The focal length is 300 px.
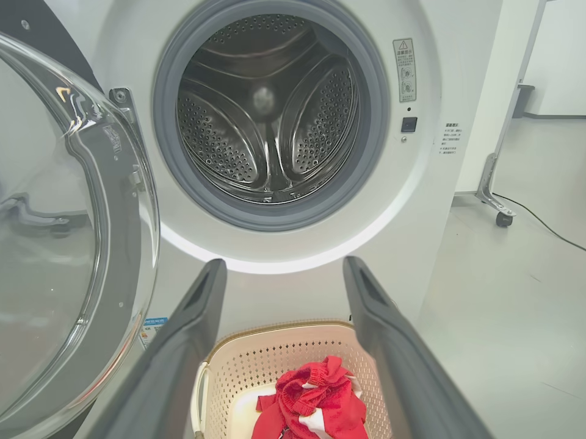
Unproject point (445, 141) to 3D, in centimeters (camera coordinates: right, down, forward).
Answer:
(21.6, -10.9, 42.8)

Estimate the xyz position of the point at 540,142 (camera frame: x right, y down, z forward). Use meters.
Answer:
(1.665, -0.514, 2.025)

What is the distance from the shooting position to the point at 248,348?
49.3 cm

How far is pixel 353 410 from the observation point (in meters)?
0.415

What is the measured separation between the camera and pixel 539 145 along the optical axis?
197.3 centimetres

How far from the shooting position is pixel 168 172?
0.413 meters

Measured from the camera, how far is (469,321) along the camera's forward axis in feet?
2.249

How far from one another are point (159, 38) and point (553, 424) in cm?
81.6

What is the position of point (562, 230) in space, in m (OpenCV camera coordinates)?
(0.927, 0.039, 1.040)

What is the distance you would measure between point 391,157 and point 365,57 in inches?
5.74

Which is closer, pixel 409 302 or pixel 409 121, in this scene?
pixel 409 121

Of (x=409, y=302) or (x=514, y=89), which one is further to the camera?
(x=514, y=89)

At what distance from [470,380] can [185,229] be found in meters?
0.574

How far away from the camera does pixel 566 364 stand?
23.27 inches

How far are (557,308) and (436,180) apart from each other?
56.2cm

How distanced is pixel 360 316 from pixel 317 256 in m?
0.432

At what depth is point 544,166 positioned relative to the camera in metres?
1.618

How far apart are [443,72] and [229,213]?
1.138 feet

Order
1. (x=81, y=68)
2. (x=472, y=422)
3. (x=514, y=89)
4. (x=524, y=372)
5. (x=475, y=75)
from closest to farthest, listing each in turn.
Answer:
(x=472, y=422)
(x=81, y=68)
(x=475, y=75)
(x=524, y=372)
(x=514, y=89)

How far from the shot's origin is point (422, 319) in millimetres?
686

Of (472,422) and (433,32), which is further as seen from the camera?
(433,32)

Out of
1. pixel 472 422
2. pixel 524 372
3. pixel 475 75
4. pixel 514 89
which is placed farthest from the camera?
pixel 514 89

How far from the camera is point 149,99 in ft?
1.195
